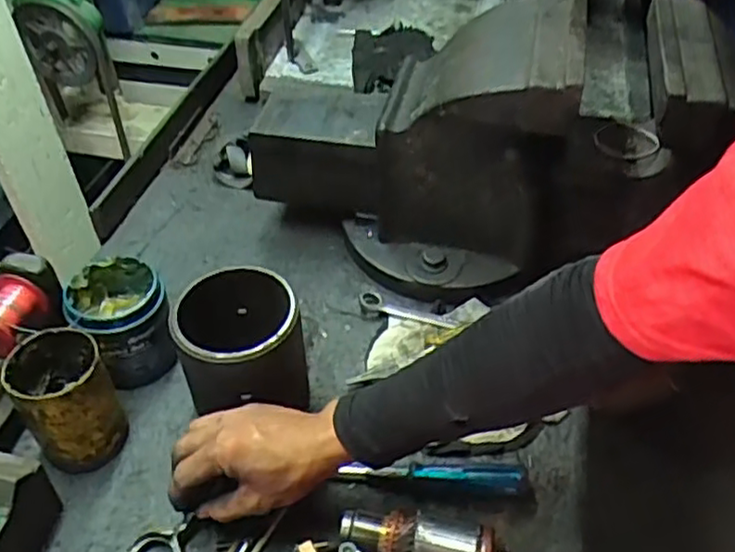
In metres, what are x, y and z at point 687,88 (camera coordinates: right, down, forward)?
(0.266, -0.156, 0.565)

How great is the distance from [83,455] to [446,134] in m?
0.443

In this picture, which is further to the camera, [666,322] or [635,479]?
[635,479]

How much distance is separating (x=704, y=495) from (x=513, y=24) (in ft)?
3.928

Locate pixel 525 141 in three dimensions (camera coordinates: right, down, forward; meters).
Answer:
(0.153, -0.130, 0.660)

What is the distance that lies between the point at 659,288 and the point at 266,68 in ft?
2.869

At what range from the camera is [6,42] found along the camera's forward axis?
2.571ft

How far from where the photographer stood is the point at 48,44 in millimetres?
1008

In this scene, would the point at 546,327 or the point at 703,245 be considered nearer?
the point at 703,245

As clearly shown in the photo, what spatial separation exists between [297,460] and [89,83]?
852 mm

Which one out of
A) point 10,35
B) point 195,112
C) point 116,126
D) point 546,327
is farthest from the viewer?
point 116,126

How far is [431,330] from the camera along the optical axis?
2.394 feet

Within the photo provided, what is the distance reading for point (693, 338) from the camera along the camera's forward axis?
14.72 inches

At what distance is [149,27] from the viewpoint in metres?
1.434

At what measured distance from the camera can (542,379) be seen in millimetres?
473

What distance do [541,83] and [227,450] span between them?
15.79 inches

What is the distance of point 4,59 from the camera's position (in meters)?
0.787

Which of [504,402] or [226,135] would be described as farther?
[226,135]

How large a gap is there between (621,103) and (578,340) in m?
0.677

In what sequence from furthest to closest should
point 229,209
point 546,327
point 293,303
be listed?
1. point 229,209
2. point 293,303
3. point 546,327

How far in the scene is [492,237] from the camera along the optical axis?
768 millimetres

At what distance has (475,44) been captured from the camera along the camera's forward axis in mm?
700

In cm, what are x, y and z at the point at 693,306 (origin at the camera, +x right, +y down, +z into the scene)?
(17.1, 1.6, 35.8)
